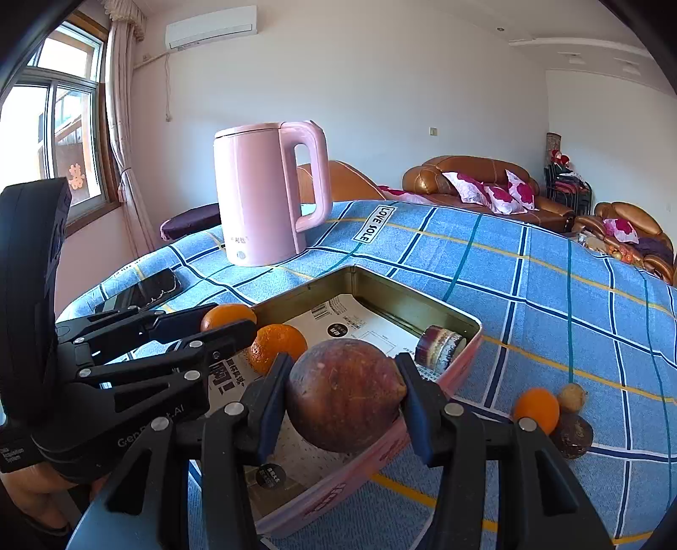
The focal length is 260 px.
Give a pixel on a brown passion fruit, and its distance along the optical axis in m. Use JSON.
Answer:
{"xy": [344, 396], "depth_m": 0.084}

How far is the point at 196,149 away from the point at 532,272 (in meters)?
2.294

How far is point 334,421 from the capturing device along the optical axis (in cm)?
8.2

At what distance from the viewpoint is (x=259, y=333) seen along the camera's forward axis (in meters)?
0.191

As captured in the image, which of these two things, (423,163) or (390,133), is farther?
(423,163)

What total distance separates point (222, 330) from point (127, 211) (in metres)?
2.044

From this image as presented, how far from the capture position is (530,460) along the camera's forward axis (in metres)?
0.045

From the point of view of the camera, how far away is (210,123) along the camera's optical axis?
1.587m

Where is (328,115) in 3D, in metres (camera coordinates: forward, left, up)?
(1.870, 0.112, 1.519)

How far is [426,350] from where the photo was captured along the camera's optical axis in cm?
17.7

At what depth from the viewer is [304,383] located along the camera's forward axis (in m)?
0.089

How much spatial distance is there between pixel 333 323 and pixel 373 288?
0.051 metres

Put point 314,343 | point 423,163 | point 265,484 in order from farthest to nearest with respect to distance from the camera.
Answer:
1. point 423,163
2. point 314,343
3. point 265,484

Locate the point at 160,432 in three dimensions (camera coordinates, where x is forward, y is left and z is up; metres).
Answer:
(0.056, 0.056, -0.043)

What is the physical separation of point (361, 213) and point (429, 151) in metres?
2.440

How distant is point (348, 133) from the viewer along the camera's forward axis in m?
2.003

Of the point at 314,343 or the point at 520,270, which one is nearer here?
the point at 314,343

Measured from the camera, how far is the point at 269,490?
0.115 meters
